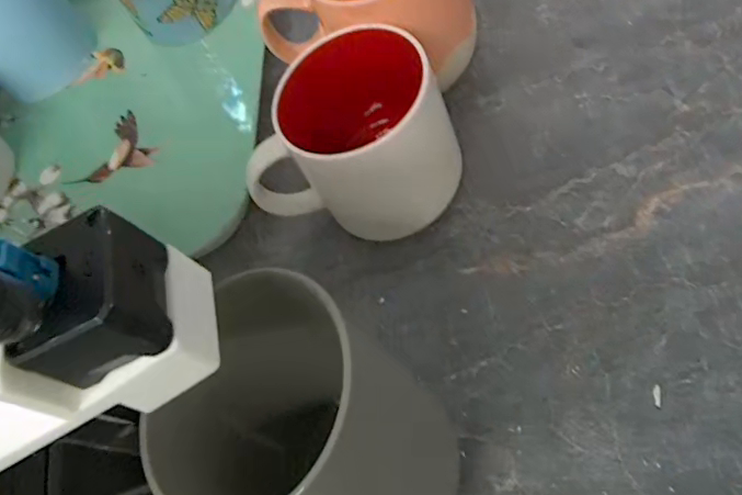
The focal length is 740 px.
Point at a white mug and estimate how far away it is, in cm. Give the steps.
Location: (364, 182)
Edges: (273, 104), (460, 154)
Span in pixels = sqrt((460 - 273)**2 + (154 - 104)**2) = 194 px
True span ~ 10.2 cm
Distance from the camera = focal length * true span / span in pixels = 740 * 10.2 / 194 = 38.9 cm
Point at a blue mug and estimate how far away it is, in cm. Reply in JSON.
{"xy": [21, 32], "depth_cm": 55.0}
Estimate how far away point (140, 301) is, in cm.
17.8
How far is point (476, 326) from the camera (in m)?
0.370
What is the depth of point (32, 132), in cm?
56.9
